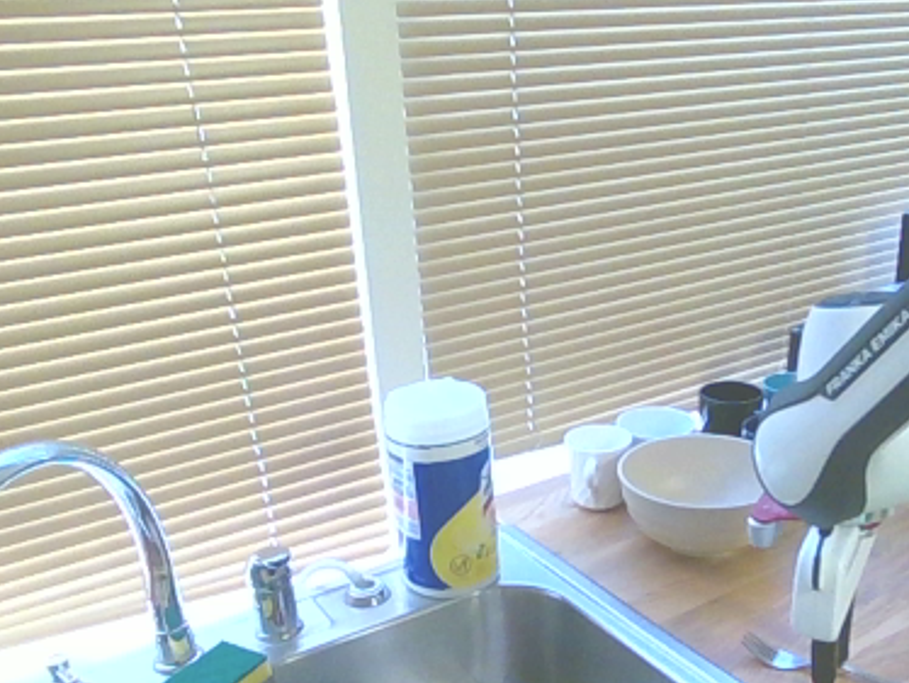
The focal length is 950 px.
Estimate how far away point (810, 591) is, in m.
0.73
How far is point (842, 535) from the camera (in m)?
0.75
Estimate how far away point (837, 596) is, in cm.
72.9
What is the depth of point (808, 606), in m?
0.74
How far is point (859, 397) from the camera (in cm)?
57.5
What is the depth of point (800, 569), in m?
0.73
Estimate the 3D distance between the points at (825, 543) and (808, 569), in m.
0.02
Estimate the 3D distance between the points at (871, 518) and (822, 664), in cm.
14.2
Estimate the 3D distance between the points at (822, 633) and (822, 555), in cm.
6.3
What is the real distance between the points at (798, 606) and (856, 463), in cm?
18.6
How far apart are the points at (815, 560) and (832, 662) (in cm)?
14.1
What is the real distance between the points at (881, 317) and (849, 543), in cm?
25.1
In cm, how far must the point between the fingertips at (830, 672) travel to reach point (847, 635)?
3.9
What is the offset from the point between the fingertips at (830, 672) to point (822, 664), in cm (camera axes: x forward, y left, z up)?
-5.2, 2.5, 1.8
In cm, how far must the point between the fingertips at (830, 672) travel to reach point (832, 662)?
6.5
